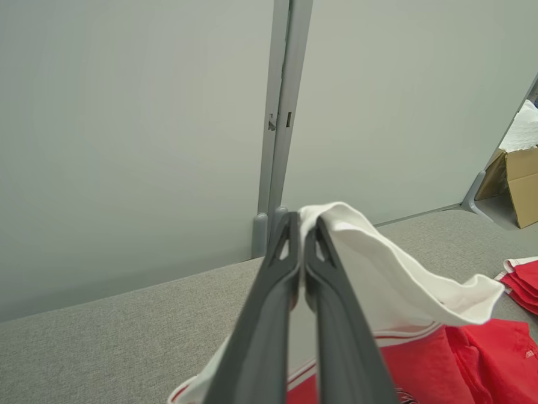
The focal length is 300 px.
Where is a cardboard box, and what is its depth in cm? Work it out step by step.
Pixel: (516, 170)
Opposite edges: (508, 153), (519, 226)
Span in the image = √((519 − 508)² + (226 − 153)²) = 74 px
Physical span ≈ 27.6 cm
Depth = focal length × physical span / span in the image = 300 × 27.6 / 74 = 111.9 cm
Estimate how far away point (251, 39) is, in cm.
42.7
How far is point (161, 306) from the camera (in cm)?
32.8
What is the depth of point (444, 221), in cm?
54.0
